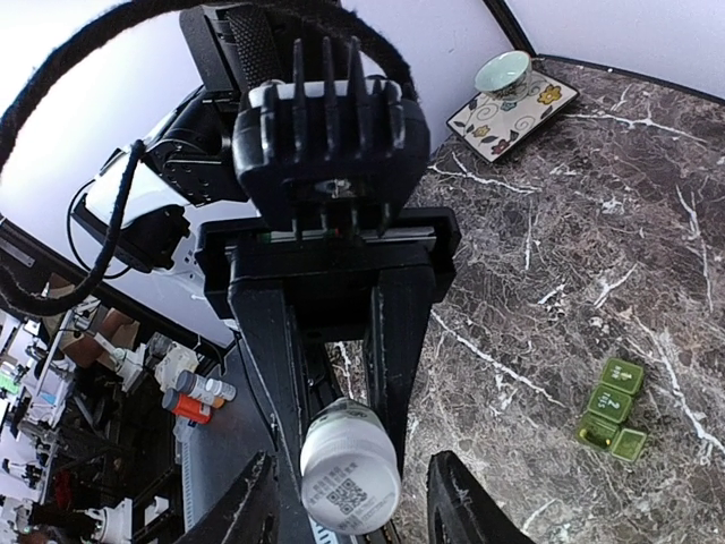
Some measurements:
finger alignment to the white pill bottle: left: 0.1 centimeters, up: 0.9 centimeters
